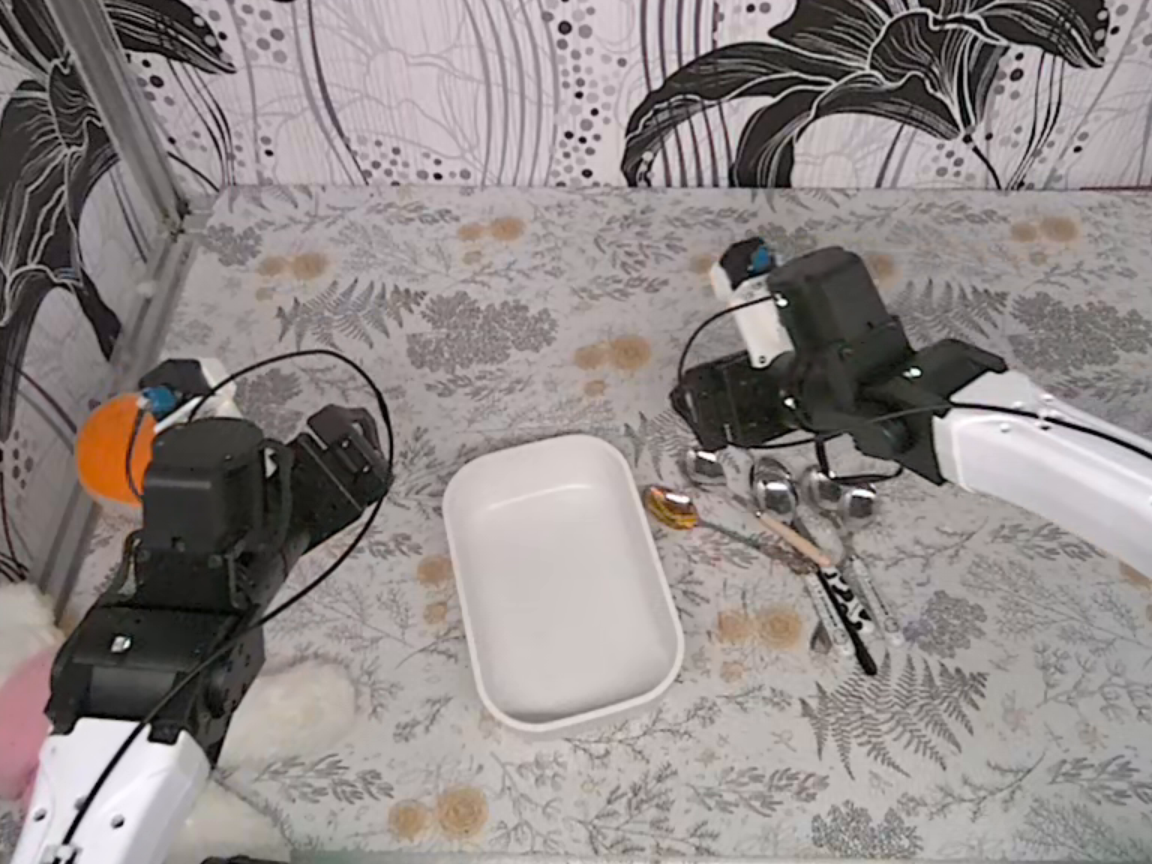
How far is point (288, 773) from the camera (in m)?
0.852
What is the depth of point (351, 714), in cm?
86.7
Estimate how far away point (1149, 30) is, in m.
1.117
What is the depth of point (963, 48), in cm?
114.0
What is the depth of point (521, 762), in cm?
85.3
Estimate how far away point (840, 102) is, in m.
1.182
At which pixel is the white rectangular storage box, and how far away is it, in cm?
(566, 584), 94.0 cm
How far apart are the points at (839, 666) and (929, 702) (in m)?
0.075
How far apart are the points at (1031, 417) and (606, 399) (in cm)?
53.3
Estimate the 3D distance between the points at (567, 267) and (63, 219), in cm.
49.9
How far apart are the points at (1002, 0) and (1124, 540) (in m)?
0.703
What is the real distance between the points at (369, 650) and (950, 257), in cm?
71.2
